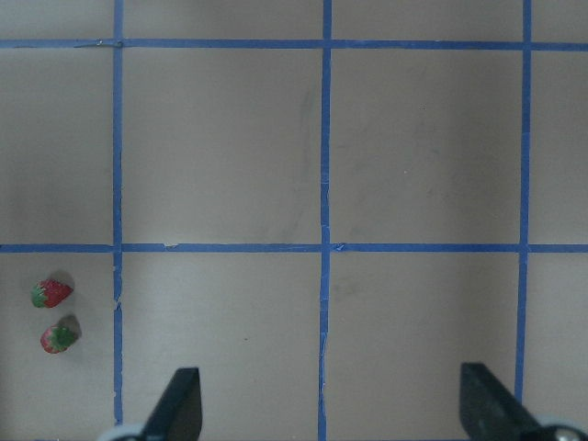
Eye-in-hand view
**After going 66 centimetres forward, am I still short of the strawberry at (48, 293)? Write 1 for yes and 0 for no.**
0

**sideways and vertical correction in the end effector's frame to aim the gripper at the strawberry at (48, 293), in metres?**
left: 0.291, down: 0.055

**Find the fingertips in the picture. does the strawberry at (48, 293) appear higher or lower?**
higher

